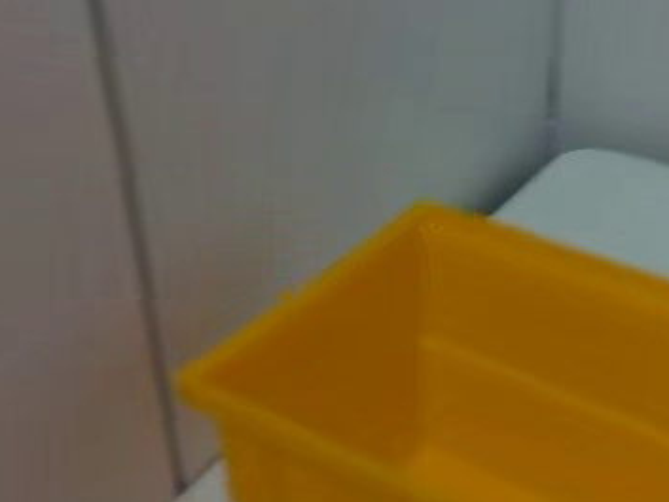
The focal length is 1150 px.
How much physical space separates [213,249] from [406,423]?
0.11 metres

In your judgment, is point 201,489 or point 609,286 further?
point 201,489

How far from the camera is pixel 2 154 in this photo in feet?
1.16

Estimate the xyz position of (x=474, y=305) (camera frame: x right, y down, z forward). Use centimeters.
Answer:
(5.4, 2.1, 44.6)

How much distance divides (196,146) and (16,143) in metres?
0.09

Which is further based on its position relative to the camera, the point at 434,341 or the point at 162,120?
the point at 434,341

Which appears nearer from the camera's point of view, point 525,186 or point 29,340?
point 29,340

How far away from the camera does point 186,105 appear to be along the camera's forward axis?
1.395 ft

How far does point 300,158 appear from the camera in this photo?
0.50 metres

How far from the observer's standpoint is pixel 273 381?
38.9 cm

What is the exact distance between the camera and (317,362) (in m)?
0.41

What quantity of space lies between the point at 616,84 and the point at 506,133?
0.298ft

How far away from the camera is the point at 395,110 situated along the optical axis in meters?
0.57

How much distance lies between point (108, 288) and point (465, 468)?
0.567 feet

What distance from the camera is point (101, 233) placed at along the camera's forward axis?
40.3 centimetres

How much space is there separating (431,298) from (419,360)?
0.03m

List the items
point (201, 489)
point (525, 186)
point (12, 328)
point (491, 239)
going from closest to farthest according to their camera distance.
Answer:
point (12, 328) → point (491, 239) → point (201, 489) → point (525, 186)

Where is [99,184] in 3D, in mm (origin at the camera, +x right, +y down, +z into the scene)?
(-79, -22, 395)

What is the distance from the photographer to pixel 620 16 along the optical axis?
2.376 feet

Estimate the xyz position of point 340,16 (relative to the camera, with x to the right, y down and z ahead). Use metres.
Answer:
(0.003, -0.102, 0.504)

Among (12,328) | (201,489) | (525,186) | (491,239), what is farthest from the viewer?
(525,186)

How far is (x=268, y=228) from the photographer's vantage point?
0.49 meters

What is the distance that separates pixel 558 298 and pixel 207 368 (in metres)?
0.14
